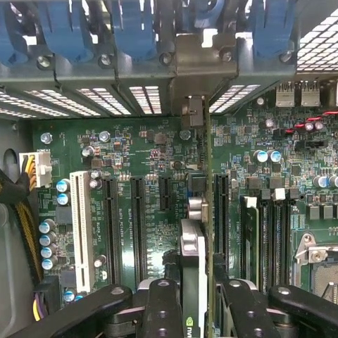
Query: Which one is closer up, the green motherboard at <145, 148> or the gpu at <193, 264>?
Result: The gpu.
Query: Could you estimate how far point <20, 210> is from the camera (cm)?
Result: Roughly 18.6 centimeters from the viewpoint.
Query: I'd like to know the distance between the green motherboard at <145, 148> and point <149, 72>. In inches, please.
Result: That's roughly 4.4 inches.
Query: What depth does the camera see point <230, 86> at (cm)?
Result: Looks like 11.0 centimeters.
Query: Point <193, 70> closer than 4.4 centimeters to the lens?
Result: no
